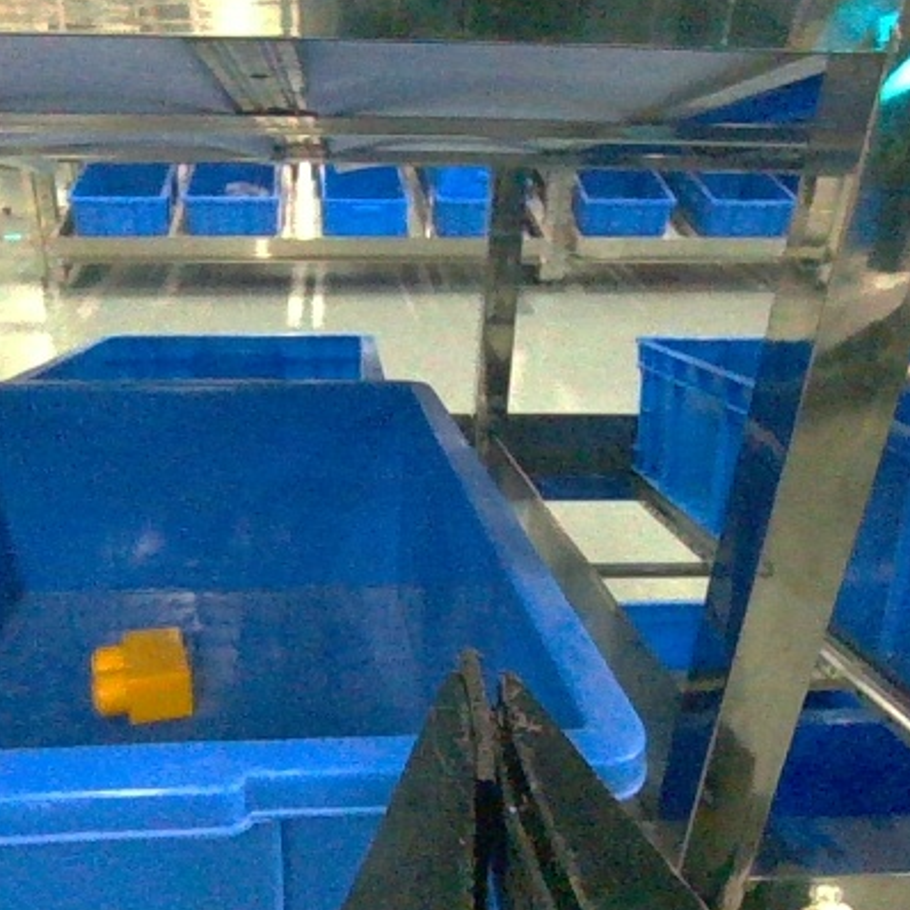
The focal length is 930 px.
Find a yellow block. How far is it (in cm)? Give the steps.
Location: (145, 675)
Edge pixels: (93, 681), (191, 673)
Apparent span = √((191 − 93)² + (681 − 673)²) = 98 px
Physical span ≈ 6.0 cm
Distance from the camera = focal length × physical span ÷ apparent span = 930 × 6.0 ÷ 98 = 56.9 cm
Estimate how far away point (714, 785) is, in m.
0.42
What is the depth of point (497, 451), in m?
1.10
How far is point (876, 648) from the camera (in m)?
0.68
